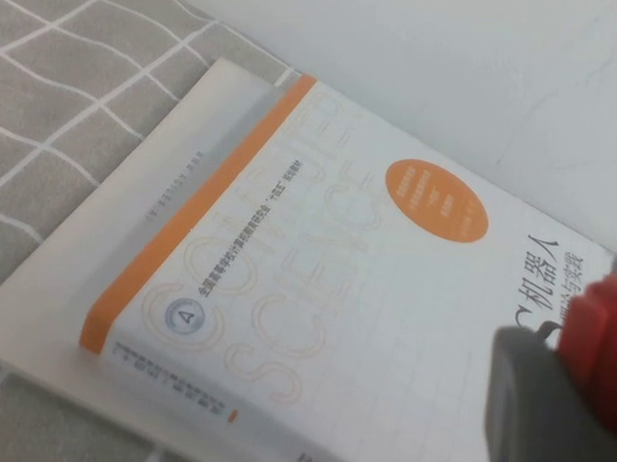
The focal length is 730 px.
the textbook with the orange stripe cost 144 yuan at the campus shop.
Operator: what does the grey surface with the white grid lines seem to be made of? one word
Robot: fabric
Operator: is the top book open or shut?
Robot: it's shut
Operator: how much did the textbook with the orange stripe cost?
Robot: 144 yuan
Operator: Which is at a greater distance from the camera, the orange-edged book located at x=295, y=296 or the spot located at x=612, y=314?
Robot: the orange-edged book
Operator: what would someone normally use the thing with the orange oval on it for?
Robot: it's for reading and studying.
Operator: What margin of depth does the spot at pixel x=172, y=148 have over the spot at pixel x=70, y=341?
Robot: approximately 86 millimetres
